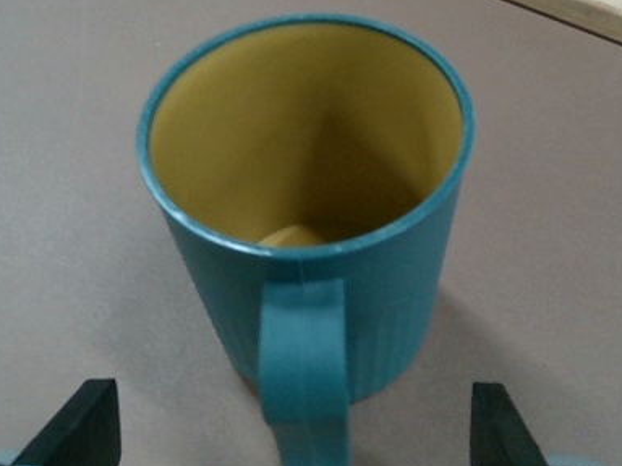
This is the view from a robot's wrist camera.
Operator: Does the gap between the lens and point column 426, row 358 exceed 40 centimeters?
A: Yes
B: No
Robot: B
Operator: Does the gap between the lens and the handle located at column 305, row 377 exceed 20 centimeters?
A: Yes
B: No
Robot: B
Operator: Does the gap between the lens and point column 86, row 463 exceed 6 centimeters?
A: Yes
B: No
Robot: A
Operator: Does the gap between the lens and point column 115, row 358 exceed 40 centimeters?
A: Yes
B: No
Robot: B
